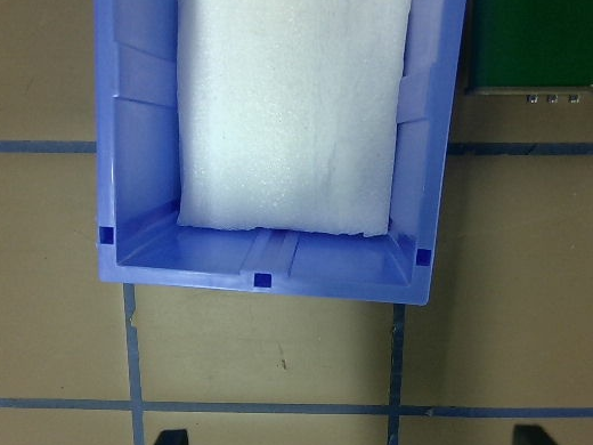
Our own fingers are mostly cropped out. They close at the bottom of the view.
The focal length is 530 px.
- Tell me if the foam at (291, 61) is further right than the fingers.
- no
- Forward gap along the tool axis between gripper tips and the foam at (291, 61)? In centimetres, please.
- about 24.2 cm
